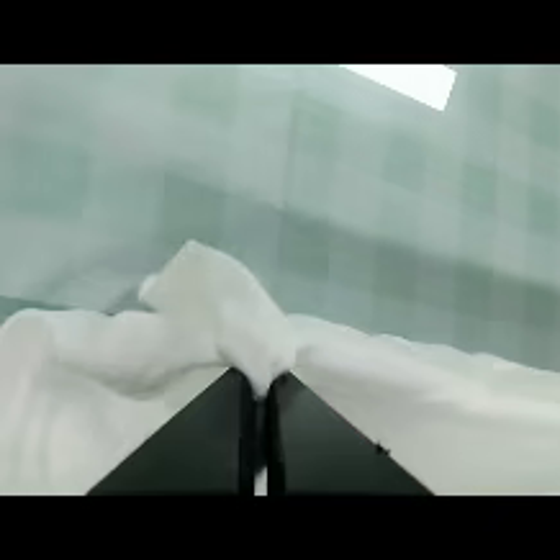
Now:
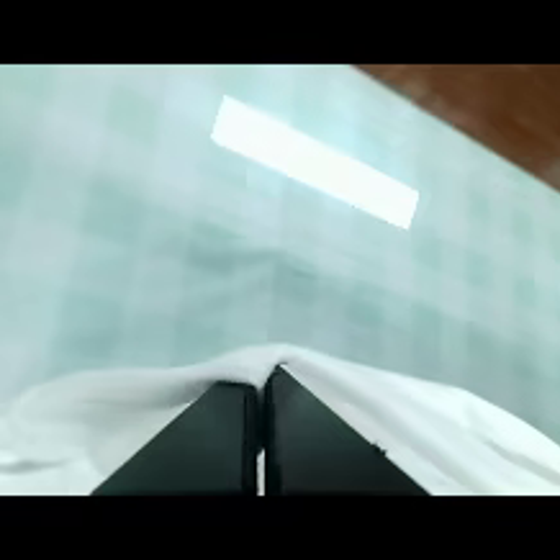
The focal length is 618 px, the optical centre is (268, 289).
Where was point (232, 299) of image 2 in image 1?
[234, 147]
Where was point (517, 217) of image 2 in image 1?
out of view
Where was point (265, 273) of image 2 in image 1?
[277, 116]
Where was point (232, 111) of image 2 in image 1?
out of view
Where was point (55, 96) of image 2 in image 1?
out of view
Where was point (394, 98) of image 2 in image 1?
out of view
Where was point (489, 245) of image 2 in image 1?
[554, 89]
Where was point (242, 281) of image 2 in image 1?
[247, 124]
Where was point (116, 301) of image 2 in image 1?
[81, 146]
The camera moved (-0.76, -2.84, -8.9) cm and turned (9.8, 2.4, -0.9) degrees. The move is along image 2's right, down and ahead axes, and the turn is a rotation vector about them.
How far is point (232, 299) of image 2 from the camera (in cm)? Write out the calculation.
Match in image 1: (234, 147)
Lens distortion: small
Without the rotation = (234, 147) rotated by (-9.8, -2.4, 0.9) degrees = (210, 254)
Parallax in y = 254 - 299 = -45 px
Pixels from centre = 254 - 289 = -35 px
Depth = (focal length × move down - pixels from centre × move ahead) / parallax = (618 × (-2.84) - (-35) × (-8.9)) / (-45) = (-1755.12 - 311.5) / (-45) = -2066.62 / (-45) = 45.9 cm
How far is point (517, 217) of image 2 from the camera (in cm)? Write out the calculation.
Match in image 1: out of view, so can't triangulate
Estimated depth ≈ 68.8 cm
